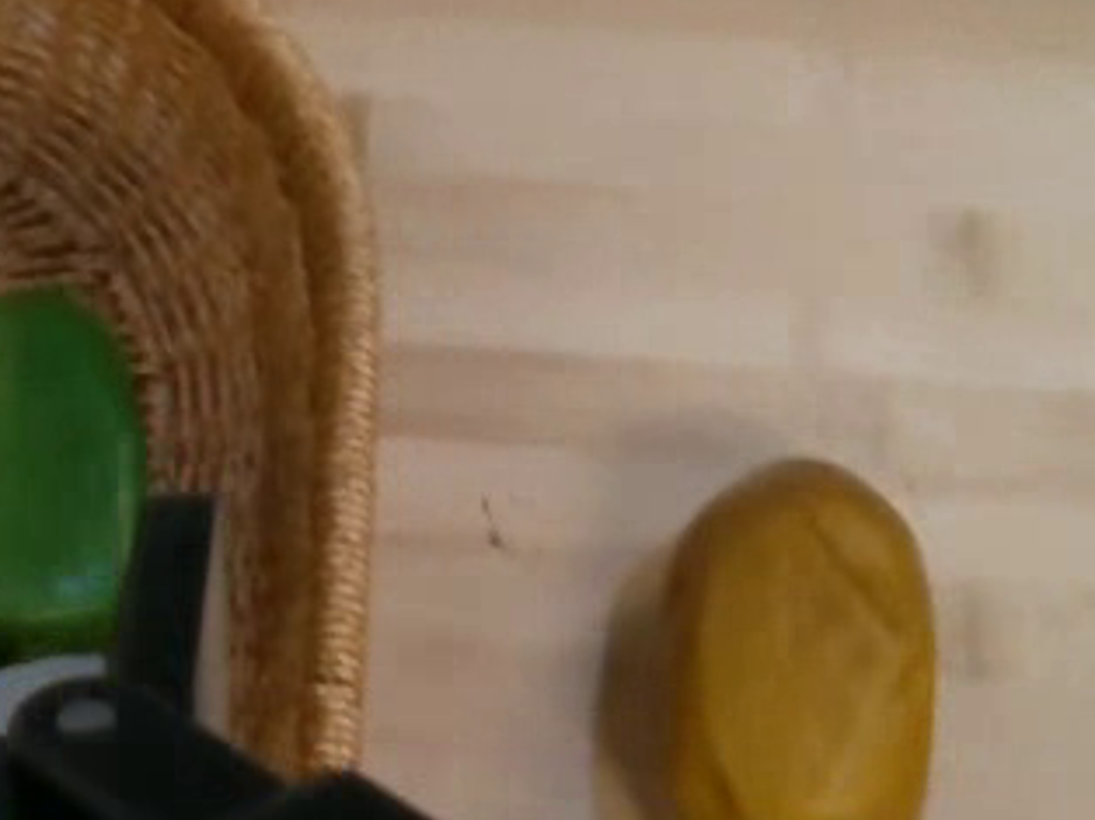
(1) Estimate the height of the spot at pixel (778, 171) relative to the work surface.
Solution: Its height is 0.0 cm.
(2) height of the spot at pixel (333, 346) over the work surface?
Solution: It's 7.3 cm up.
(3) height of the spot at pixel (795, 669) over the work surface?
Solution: It's 5.1 cm up.
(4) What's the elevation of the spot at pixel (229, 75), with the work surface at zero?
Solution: It's 6.0 cm up.
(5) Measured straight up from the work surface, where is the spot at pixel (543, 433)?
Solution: Its height is 0.0 cm.
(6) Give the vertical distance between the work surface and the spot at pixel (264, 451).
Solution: Its height is 2.3 cm.
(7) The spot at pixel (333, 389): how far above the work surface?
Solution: Its height is 7.4 cm.
